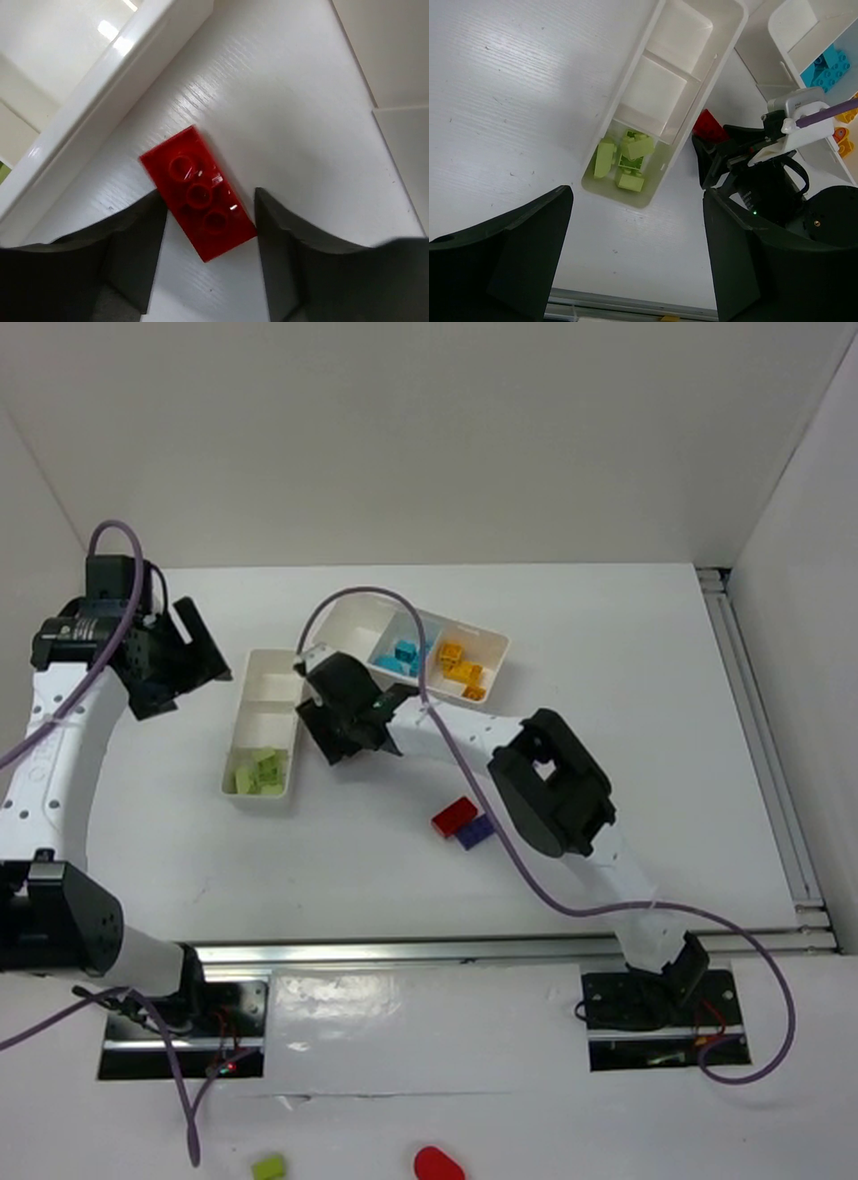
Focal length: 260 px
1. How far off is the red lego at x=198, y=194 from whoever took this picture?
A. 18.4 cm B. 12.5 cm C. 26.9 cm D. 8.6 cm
B
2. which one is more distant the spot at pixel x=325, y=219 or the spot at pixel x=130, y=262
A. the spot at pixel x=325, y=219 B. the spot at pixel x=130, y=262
A
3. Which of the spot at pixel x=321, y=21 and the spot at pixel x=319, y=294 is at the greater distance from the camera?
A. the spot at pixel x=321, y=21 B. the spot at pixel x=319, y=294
A
